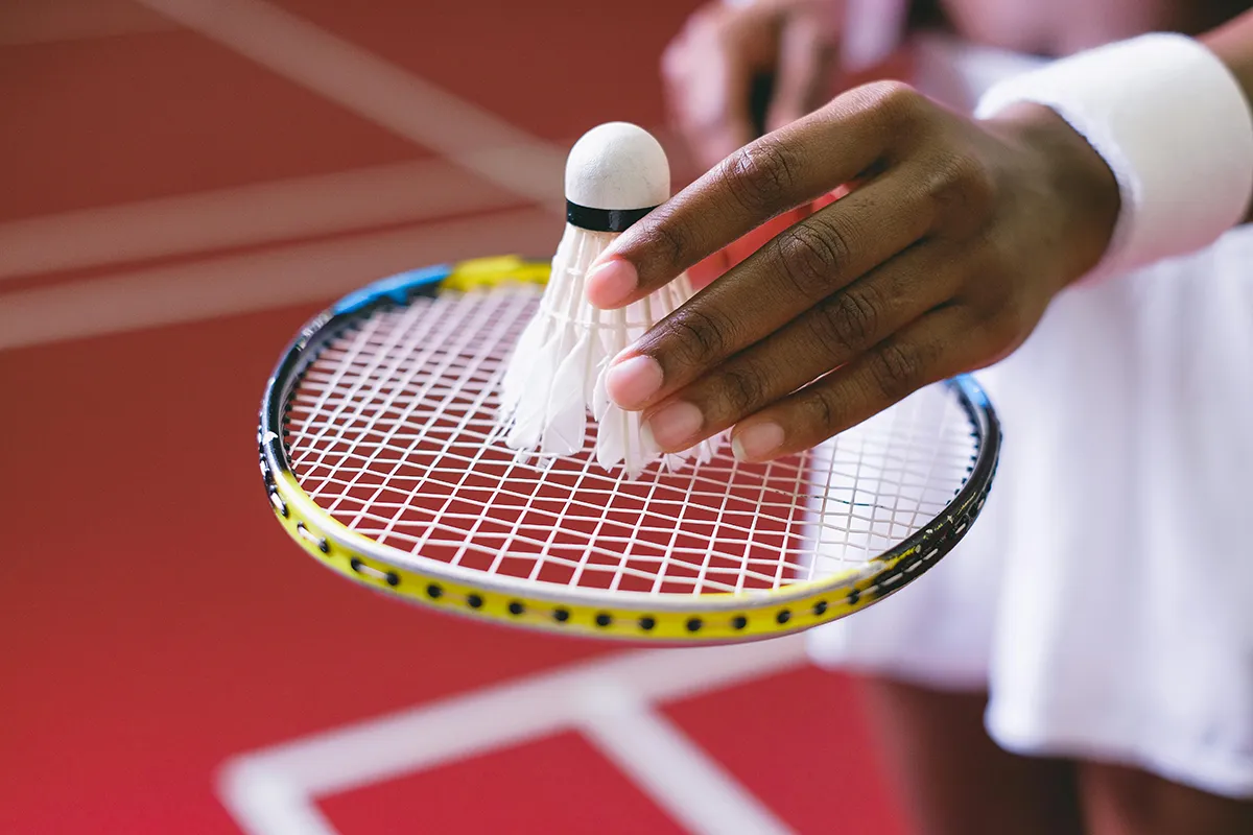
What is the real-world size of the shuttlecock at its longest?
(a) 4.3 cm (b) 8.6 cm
b
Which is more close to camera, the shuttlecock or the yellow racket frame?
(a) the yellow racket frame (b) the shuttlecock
a
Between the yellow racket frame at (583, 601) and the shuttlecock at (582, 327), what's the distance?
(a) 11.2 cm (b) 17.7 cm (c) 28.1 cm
a
